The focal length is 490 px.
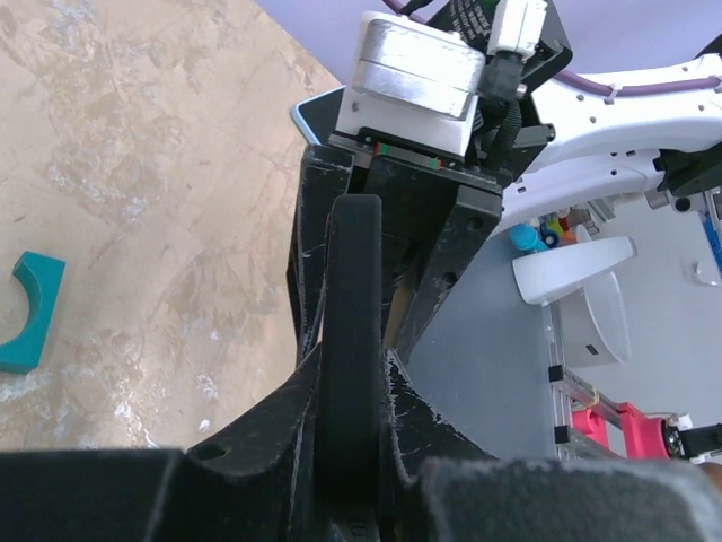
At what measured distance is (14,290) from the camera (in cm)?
33.8

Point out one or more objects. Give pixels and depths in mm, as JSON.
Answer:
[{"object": "teal arch block", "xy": [42, 313], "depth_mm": 324}]

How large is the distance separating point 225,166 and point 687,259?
2.618 m

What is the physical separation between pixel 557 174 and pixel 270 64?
38.2cm

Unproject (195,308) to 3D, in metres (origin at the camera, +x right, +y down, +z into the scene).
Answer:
(-0.144, 0.033, 0.429)

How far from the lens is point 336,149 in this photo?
0.694ft

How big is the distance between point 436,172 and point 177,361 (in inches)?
11.35

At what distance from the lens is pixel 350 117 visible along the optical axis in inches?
8.51

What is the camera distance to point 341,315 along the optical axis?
101mm

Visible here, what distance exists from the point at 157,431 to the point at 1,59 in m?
0.311

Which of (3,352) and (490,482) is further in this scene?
(3,352)

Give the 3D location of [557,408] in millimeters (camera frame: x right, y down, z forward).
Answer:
(357, 249, 858)

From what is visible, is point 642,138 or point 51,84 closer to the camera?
point 642,138

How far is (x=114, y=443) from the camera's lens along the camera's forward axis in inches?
13.76

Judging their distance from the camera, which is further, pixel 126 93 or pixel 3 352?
pixel 126 93

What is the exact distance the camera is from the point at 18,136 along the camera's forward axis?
374mm

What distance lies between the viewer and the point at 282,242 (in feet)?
1.736

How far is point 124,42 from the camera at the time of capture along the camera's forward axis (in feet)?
1.543
